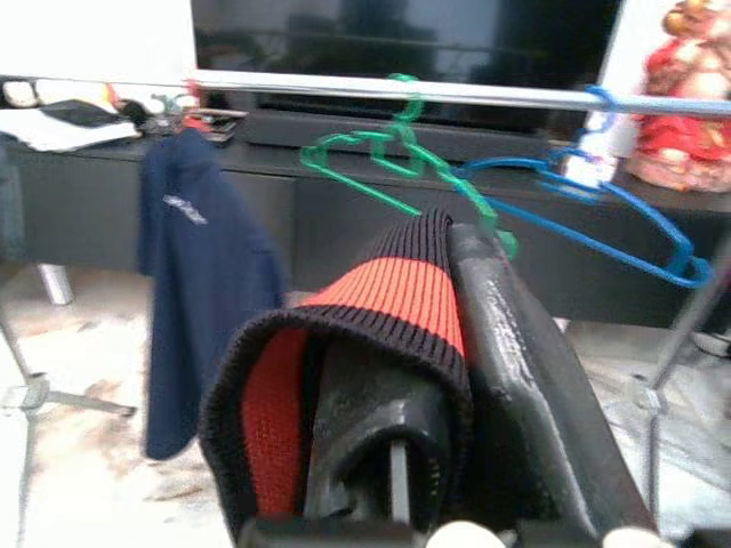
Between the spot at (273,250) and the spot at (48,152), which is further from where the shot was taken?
spot at (48,152)

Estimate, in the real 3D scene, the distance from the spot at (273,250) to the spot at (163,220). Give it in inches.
8.2

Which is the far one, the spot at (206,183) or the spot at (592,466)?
spot at (206,183)

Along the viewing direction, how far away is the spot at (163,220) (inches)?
23.0

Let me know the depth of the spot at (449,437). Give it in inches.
3.2

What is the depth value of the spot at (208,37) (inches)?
44.5

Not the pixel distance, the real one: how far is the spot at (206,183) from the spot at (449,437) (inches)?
18.9

